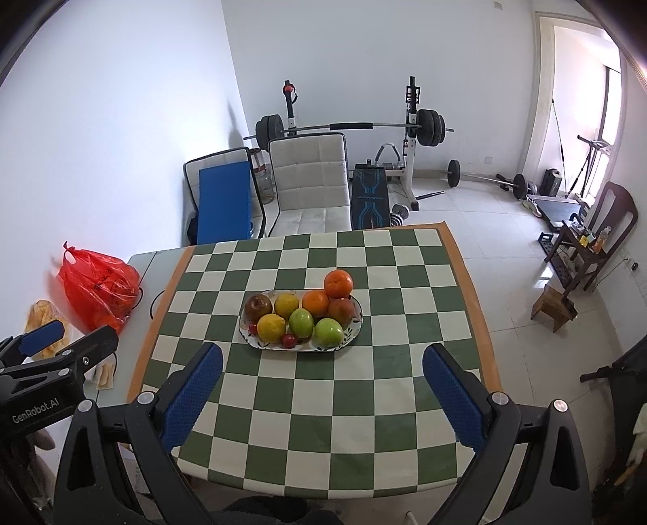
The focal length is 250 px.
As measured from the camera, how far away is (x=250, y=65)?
1523 mm

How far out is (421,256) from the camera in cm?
64.2

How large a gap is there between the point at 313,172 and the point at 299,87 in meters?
1.21

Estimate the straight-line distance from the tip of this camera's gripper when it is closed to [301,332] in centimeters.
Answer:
36.9

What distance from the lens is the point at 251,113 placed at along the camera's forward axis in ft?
6.20

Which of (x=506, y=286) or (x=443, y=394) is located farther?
(x=506, y=286)

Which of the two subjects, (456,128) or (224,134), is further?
(456,128)

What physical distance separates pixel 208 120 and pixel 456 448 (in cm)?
196.9

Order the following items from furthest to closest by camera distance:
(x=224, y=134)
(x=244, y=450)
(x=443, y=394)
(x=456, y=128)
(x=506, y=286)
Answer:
1. (x=456, y=128)
2. (x=224, y=134)
3. (x=506, y=286)
4. (x=244, y=450)
5. (x=443, y=394)

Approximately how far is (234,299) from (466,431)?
2.007ft

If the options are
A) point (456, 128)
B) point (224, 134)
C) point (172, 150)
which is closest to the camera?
point (172, 150)

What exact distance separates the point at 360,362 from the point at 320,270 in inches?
10.53

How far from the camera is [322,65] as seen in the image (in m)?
1.54

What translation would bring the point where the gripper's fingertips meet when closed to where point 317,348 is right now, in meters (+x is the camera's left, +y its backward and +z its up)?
(0.010, -0.356, -0.113)

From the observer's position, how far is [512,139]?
5.826ft

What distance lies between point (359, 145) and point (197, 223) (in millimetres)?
1609

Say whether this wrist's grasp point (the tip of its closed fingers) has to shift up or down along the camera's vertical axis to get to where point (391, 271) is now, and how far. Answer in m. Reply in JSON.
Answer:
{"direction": "up", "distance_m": 0.044}

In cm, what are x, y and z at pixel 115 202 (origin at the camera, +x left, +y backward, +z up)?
(80.1, -69.4, 28.1)

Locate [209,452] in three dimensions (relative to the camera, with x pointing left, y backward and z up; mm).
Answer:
(223, -363, -355)

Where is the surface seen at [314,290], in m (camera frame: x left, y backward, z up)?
(0.015, -0.541, -0.036)

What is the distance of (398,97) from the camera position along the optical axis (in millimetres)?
1717

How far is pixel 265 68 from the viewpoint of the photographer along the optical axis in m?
1.56

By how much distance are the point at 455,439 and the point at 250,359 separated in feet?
1.49

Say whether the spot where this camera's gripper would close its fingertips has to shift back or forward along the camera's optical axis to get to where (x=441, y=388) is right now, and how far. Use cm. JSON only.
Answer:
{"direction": "back", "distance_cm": 4.1}

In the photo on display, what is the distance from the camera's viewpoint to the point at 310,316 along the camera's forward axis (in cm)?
50.2

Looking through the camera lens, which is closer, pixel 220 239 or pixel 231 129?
pixel 220 239

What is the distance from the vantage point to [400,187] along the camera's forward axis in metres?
2.20
